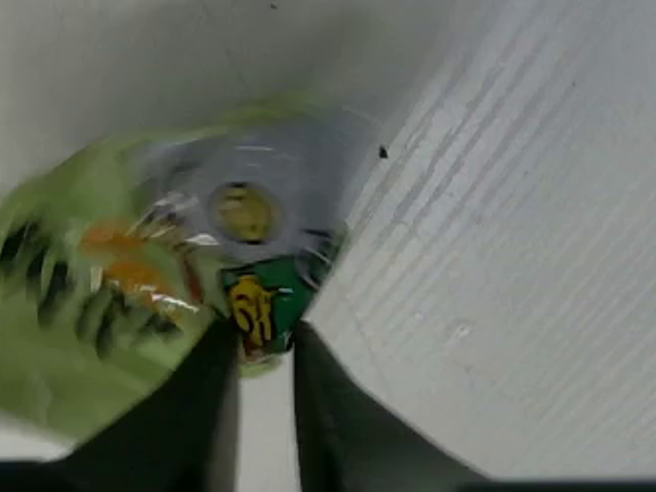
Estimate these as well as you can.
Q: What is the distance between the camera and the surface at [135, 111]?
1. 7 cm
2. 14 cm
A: 2
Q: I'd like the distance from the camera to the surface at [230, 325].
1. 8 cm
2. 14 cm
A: 2
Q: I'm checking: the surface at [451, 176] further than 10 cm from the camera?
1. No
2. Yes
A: 2
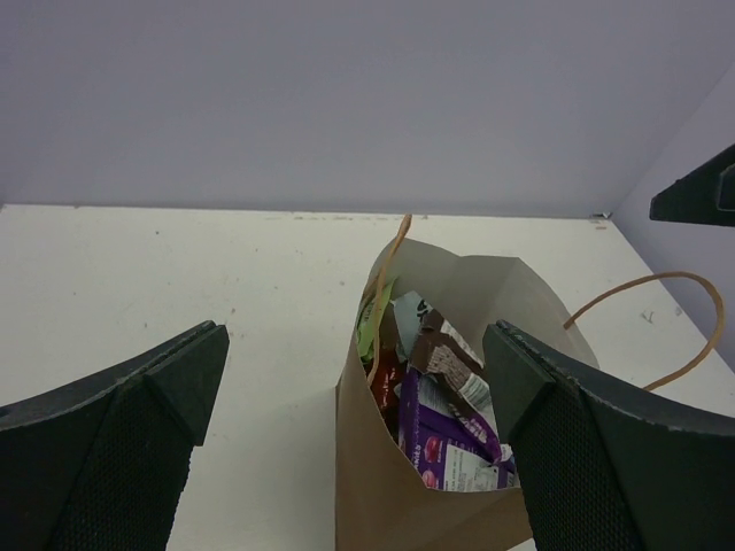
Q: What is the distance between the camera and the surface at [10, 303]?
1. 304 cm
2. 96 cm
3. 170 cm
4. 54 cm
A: 4
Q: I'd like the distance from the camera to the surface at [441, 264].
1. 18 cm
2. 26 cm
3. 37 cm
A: 3
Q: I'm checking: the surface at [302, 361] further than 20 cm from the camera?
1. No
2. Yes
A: 2
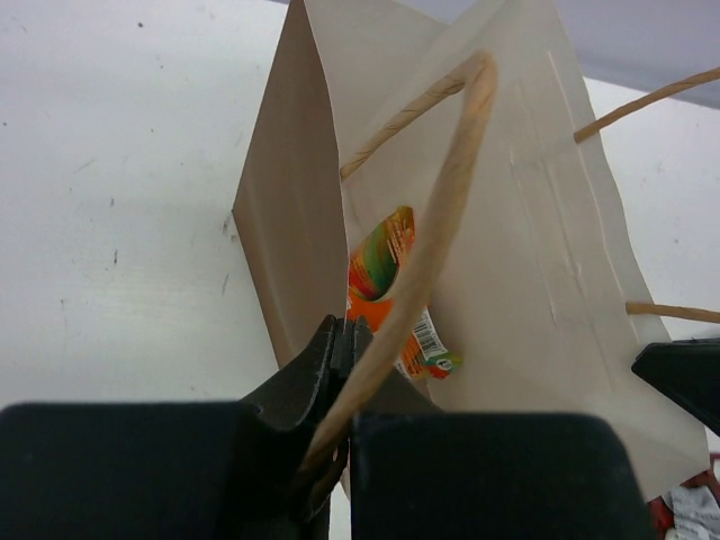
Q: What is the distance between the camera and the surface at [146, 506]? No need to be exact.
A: 3 cm.
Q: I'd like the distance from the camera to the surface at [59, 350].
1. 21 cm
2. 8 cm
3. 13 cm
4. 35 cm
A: 4
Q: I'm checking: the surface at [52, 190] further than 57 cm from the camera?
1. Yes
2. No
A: 2
